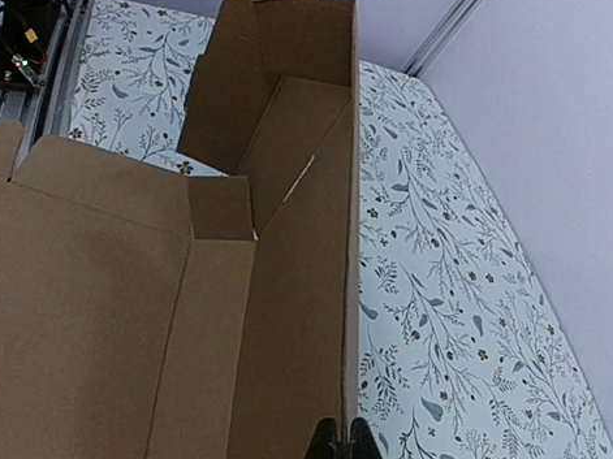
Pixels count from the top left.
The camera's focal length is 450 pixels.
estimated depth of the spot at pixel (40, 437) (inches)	9.7
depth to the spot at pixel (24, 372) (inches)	10.5
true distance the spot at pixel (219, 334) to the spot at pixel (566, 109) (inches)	26.1
